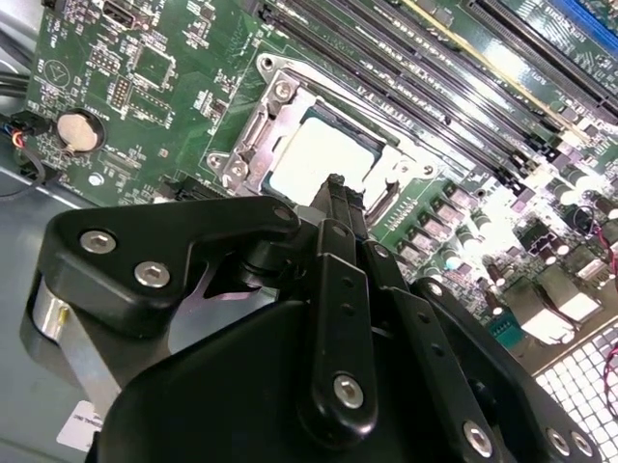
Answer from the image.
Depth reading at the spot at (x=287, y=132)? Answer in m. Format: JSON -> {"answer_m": 0.182}
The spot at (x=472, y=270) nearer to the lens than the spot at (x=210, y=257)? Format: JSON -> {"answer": false}
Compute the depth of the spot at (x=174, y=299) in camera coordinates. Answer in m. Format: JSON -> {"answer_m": 0.070}
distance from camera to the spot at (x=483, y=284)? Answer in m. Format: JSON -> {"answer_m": 0.228}
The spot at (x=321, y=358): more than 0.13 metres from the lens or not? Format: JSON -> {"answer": false}
